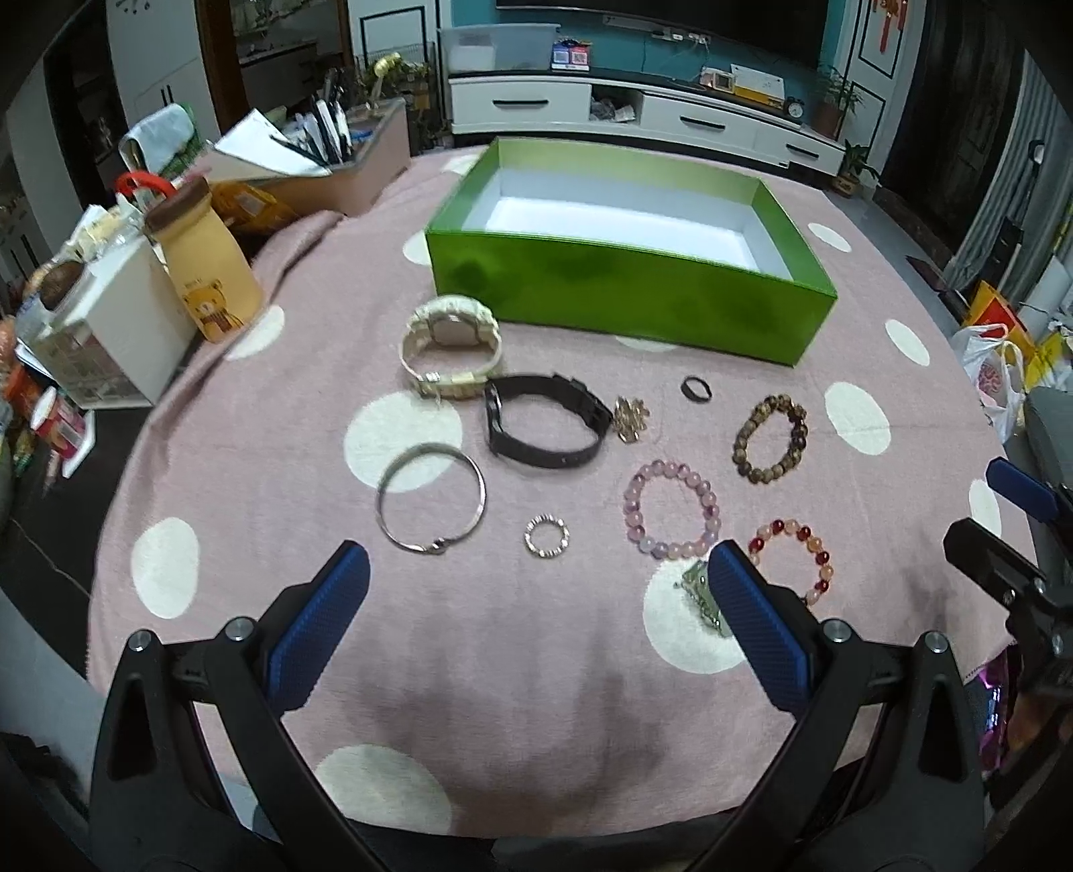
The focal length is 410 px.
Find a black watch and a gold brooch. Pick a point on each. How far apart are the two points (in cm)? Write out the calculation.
Black watch: at (544, 423), depth ~ 24.2 cm
Gold brooch: at (631, 416), depth ~ 23.1 cm
Difference across the image ~ 5.0 cm
Depth difference = 24.2 - 23.1 = 1.1 cm
Straight-line distance = sqrt(difference across the image**2 + depth difference**2) = sqrt(5.0**2 + 1.1**2) = 5.1 cm
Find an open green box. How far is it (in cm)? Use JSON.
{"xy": [624, 289], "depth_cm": 24.8}
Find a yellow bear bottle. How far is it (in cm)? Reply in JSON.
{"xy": [205, 265], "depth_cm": 23.1}
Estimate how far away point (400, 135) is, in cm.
42.1
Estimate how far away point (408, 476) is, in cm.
22.1
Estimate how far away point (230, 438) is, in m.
0.230
